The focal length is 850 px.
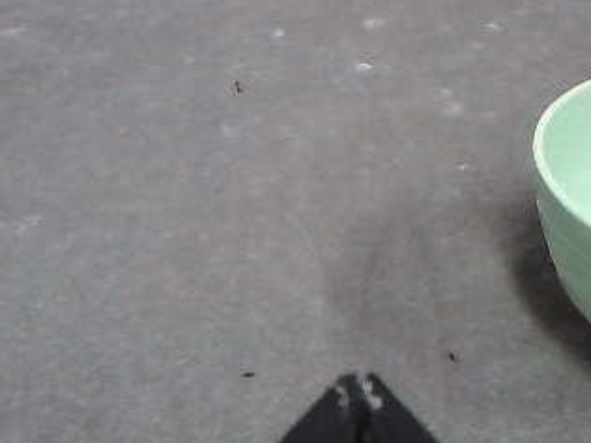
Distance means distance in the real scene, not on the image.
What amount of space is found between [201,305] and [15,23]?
384 millimetres

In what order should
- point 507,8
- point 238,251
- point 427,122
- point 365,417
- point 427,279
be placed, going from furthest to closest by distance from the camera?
point 507,8 > point 427,122 > point 238,251 > point 427,279 > point 365,417

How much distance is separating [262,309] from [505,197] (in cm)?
13.0

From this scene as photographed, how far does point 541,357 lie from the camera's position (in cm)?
29.8

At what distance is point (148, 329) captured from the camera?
33.1 centimetres

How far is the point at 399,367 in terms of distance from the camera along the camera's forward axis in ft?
0.99

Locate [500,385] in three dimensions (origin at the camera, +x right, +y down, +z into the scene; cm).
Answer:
(7.1, 5.7, 28.9)

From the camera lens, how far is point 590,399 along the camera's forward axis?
280 mm

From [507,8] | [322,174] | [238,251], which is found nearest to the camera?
[238,251]

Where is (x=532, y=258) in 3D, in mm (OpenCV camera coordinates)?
(99, 16, 348)

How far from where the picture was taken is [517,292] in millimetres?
330

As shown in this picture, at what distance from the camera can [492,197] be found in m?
0.39

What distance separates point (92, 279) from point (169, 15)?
0.32 metres

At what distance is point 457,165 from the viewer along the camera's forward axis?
1.362 feet

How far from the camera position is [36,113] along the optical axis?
19.87 inches

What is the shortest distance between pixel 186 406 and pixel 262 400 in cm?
2.6

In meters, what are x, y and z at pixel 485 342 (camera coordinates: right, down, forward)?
(0.070, 0.045, 0.308)

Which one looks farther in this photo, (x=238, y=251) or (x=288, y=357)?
(x=238, y=251)

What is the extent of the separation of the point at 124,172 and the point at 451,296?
18.8 cm

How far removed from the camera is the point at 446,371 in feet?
0.98

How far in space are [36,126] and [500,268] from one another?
28.1 centimetres

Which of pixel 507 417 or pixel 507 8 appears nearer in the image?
pixel 507 417

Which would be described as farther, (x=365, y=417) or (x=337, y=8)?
(x=337, y=8)
